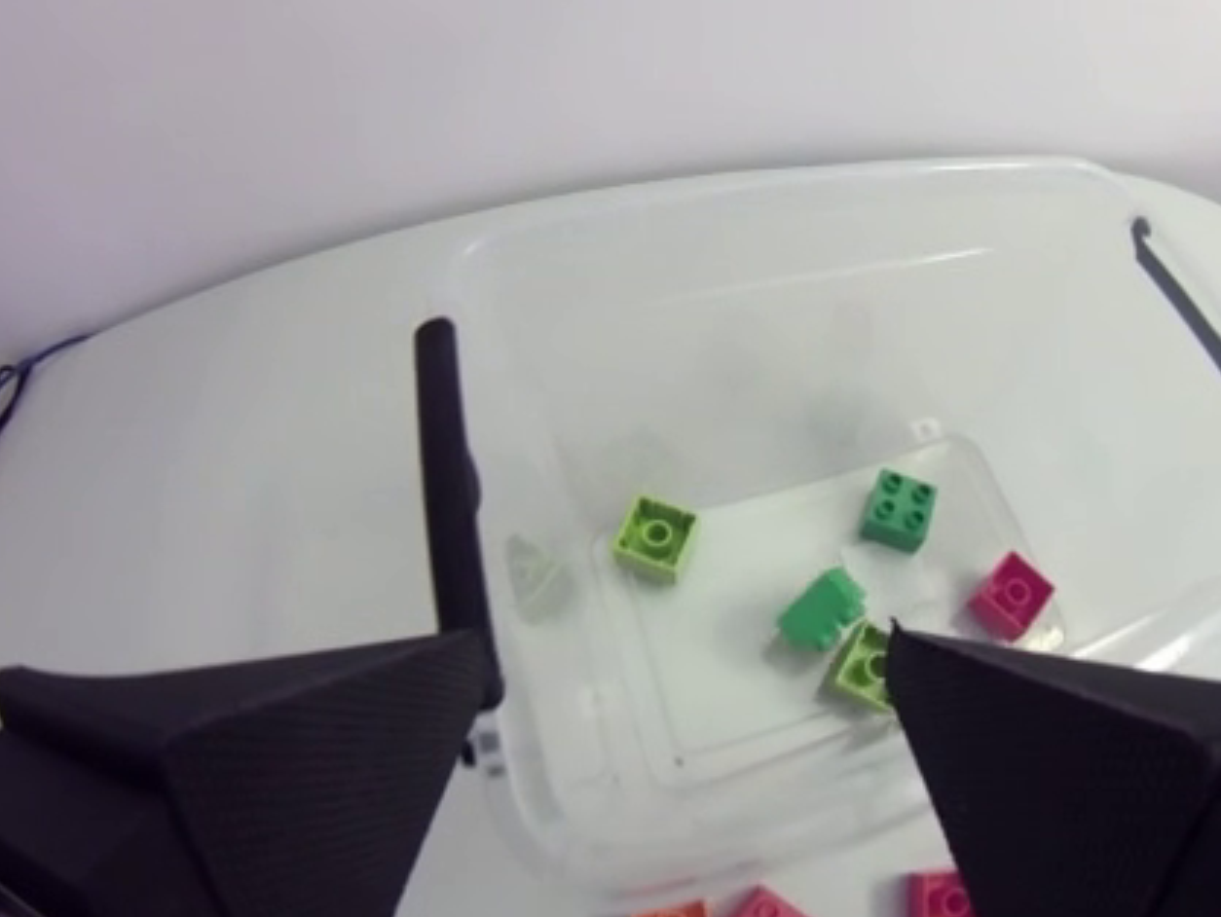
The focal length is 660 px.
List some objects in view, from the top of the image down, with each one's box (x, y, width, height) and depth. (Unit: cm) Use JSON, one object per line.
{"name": "green toy block", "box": [859, 470, 76, 82], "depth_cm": 31.8}
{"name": "green toy block", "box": [613, 496, 85, 88], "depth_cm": 31.6}
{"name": "red toy block", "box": [967, 552, 87, 90], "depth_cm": 29.4}
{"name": "green toy block", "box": [777, 567, 88, 84], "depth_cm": 28.5}
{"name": "green toy block", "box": [827, 622, 64, 91], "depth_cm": 27.8}

